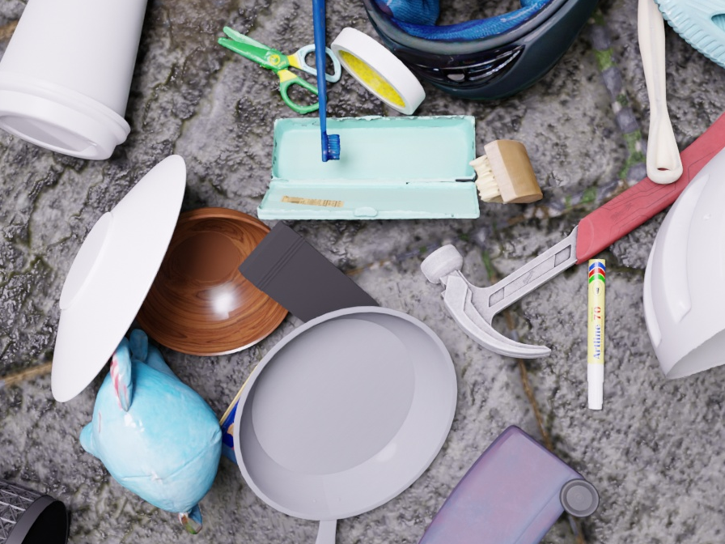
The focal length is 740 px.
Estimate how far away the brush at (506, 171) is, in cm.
63.2
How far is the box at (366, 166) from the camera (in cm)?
66.1
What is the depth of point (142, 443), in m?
0.572
